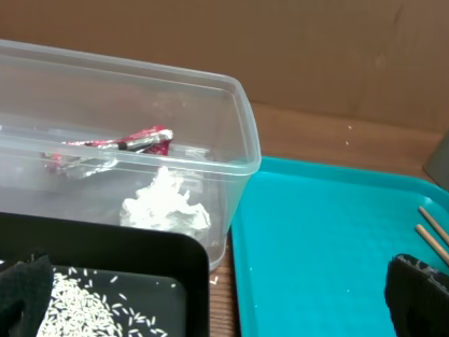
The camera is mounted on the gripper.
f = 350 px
Q: how much do we shift the wrist sideways to center the fingers on the black tray at (156, 261)
In centimeters, please. Return JSON. Count right as positive.
A: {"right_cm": -5.0}
